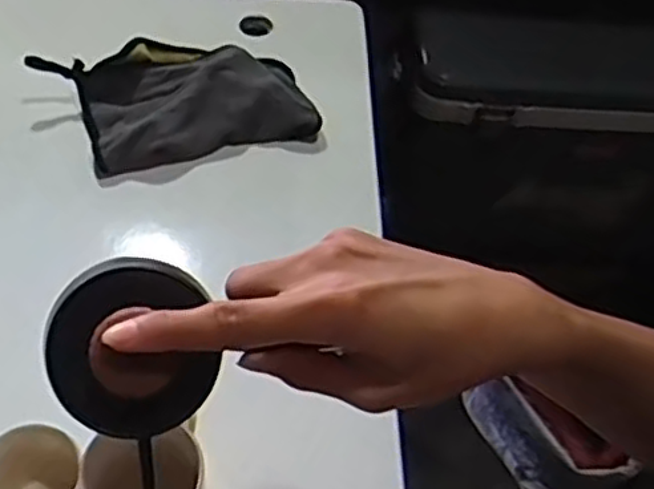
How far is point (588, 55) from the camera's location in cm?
97.6

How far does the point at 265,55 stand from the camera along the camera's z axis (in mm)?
803

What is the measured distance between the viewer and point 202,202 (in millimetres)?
702

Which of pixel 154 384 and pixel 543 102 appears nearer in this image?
pixel 154 384

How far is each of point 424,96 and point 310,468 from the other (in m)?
0.548

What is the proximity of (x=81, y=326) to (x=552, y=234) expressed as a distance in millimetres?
974

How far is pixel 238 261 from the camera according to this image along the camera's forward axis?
0.704 meters

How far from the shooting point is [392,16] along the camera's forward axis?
101.4cm

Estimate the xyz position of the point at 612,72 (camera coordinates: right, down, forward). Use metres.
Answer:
(0.344, -0.208, 0.978)

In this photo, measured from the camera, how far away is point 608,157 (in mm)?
1051

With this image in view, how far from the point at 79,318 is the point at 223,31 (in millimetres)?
576

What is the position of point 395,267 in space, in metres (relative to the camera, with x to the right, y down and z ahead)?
(0.029, 0.010, 0.338)

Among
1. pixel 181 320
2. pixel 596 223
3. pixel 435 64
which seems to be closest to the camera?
pixel 181 320

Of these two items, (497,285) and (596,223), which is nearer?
(497,285)

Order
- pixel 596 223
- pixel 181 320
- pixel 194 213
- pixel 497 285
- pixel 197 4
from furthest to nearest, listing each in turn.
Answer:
pixel 596 223 → pixel 197 4 → pixel 194 213 → pixel 497 285 → pixel 181 320

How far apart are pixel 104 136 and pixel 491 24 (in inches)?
20.14

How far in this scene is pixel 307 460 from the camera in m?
0.574

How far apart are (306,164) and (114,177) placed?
0.568 ft

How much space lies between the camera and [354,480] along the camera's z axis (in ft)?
1.861

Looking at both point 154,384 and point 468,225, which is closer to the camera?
point 154,384

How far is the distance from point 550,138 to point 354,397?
75.5cm

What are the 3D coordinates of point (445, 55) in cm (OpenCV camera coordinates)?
(14.4, -23.0, 97.2)

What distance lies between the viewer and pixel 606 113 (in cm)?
98.9
